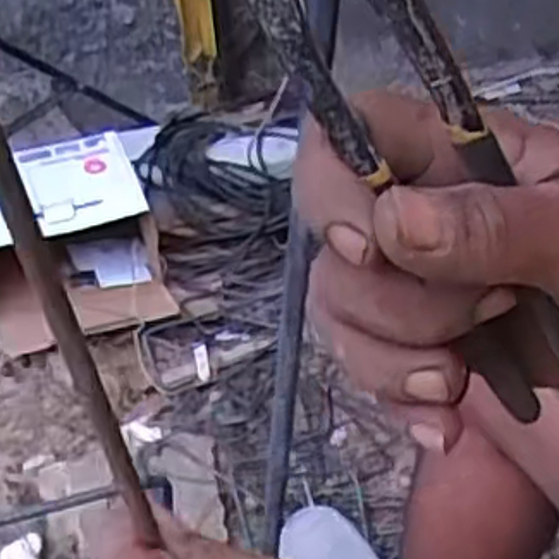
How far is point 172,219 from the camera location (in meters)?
1.457

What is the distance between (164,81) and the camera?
1625 mm

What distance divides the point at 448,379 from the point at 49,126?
1371mm

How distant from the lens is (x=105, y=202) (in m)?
1.294

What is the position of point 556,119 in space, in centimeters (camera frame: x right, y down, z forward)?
(46.9, -27.1, 170.2)

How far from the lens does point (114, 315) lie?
126.0 centimetres

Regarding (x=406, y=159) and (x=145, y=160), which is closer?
(x=406, y=159)

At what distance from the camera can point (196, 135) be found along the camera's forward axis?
1.560 m

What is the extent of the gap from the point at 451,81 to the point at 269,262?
1141 mm

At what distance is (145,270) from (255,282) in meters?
0.144

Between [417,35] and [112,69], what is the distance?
141.3 cm

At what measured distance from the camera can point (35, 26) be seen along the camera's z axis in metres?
1.526

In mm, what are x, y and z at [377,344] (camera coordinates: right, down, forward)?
(27, 18, 283)

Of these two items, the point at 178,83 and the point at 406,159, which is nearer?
the point at 406,159

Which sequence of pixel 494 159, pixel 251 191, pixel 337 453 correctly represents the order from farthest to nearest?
pixel 251 191, pixel 337 453, pixel 494 159

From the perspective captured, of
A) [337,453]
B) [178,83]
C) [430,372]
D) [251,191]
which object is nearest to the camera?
[430,372]

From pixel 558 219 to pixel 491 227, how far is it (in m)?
0.018

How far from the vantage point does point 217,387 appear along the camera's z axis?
48.86 inches

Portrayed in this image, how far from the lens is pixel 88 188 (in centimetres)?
131.2

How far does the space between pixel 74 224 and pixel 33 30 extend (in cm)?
39.6

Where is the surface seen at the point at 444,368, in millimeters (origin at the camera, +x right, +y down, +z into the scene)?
(45, 24, 281)

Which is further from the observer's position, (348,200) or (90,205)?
(90,205)

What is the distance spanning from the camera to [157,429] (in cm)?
116.1
